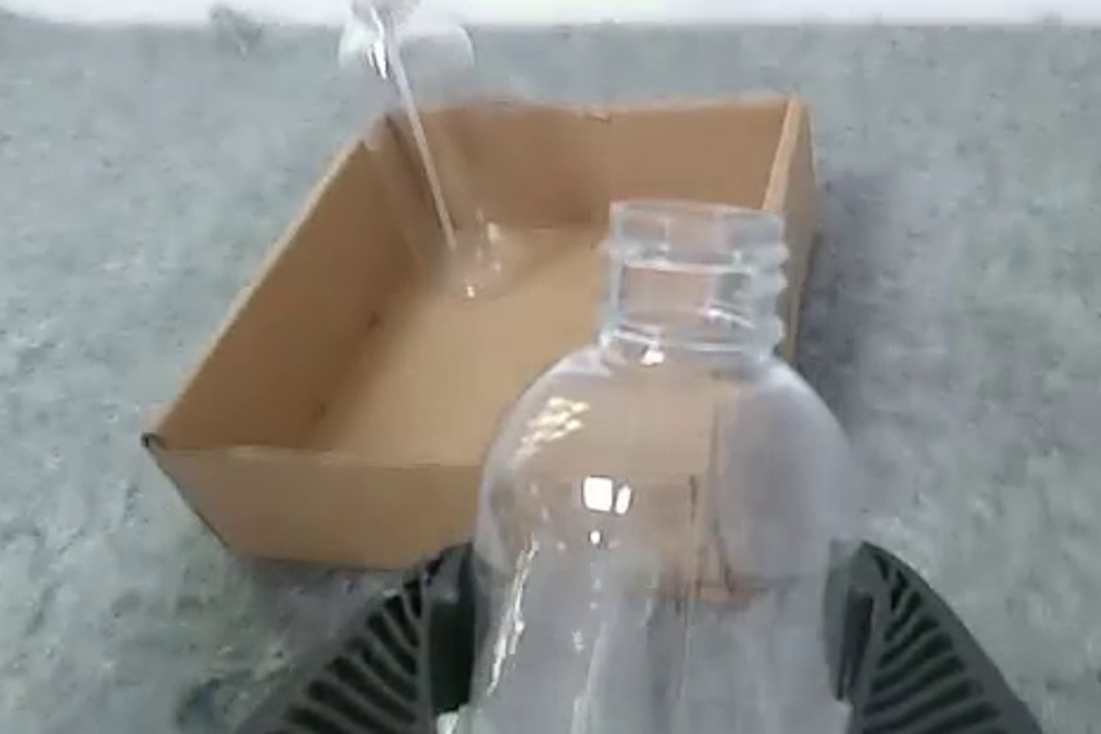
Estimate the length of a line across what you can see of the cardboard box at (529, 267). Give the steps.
Actual size: about 20.9 cm
Edge pixels: (173, 477), (804, 106)
Apparent size = sqrt((804 - 173)^2 + (477 - 106)^2) = 732 px
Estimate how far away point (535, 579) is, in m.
0.13
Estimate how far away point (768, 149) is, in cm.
35.2
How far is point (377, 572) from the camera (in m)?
0.30
